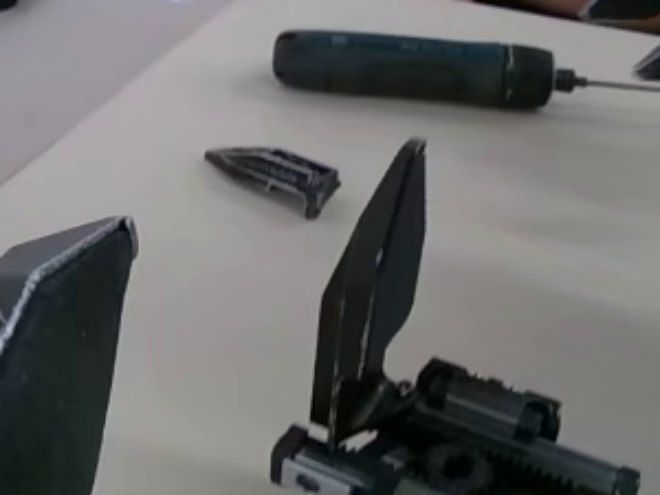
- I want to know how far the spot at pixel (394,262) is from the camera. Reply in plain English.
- The camera sees the spot at pixel (394,262) at a depth of 18 cm.
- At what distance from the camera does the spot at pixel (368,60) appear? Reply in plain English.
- From the lens, the spot at pixel (368,60) is about 52 cm away.
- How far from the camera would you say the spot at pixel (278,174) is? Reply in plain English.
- Seen from the camera, the spot at pixel (278,174) lies at a depth of 41 cm.
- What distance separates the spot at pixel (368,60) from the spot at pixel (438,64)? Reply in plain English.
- The real-world distance between the spot at pixel (368,60) and the spot at pixel (438,64) is approximately 4 cm.
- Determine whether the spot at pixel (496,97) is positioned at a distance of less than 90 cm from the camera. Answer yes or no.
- yes
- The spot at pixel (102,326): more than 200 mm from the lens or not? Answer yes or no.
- no
